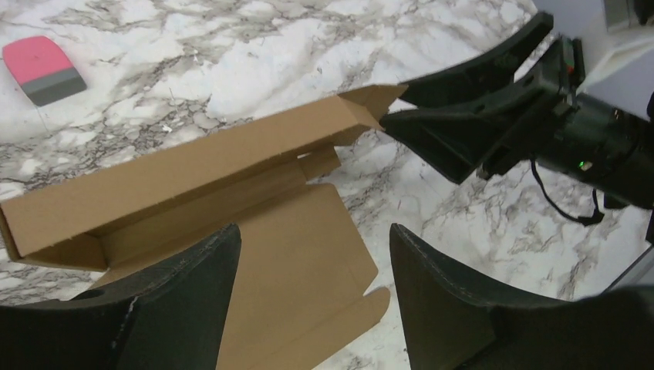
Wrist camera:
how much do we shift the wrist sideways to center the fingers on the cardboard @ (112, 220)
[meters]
0.103m left

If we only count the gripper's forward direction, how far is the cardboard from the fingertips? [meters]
0.015m

